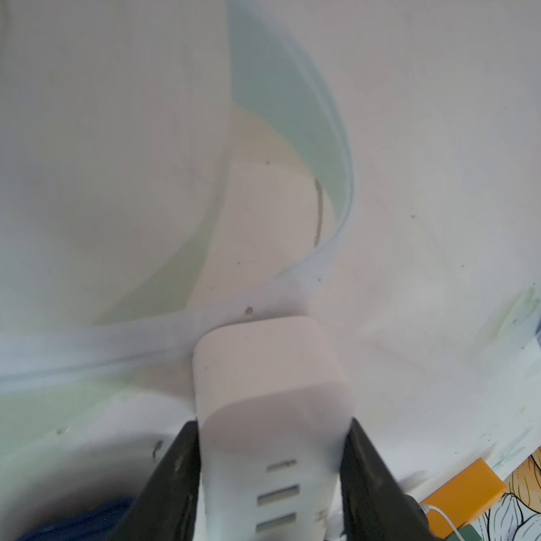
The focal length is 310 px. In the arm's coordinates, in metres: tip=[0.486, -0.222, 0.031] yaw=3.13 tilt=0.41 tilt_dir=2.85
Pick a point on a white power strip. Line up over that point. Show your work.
White power strip: pixel (270, 370)
Going straight down, the gripper lands at: (272, 439)
Offset right in the image ≈ -0.001 m
Offset up in the image ≈ 0.033 m
Image right, in the arm's axes = (cos(yaw), sin(yaw)) = (cos(3.13), sin(3.13)) = (-1.000, 0.012)
Image up, in the arm's axes = (-sin(yaw), cos(yaw)) = (-0.012, -1.000)
Move = offset right × image right + offset up × image up = -0.001 × (-1.000, 0.012) + 0.033 × (-0.012, -1.000) = (0.001, -0.033) m
New position = tip + move = (0.486, -0.222) + (0.001, -0.033) = (0.487, -0.255) m
Length of the move = √(0.001² + (-0.033)²) = 0.033 m
Lined up to begin with (within 0.02 m)? 0.033 ≥ 0.02, so no
